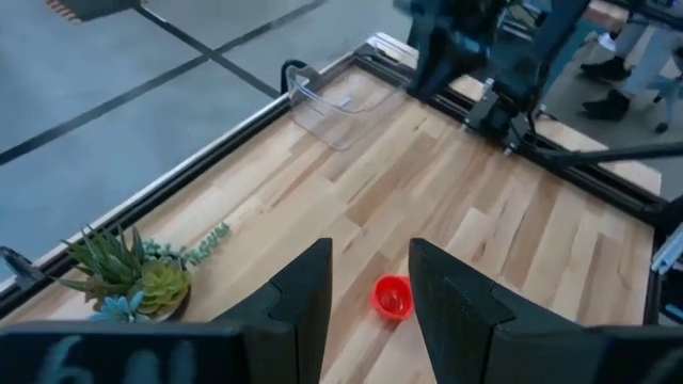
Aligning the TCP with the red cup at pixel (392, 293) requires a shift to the right.
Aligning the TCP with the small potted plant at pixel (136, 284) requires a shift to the left.
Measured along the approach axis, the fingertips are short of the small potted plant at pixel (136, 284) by 0.241 m.
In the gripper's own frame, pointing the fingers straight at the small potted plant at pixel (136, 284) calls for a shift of 0.252 m left and 0.178 m down.
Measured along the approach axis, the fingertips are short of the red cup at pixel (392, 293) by 0.333 m.
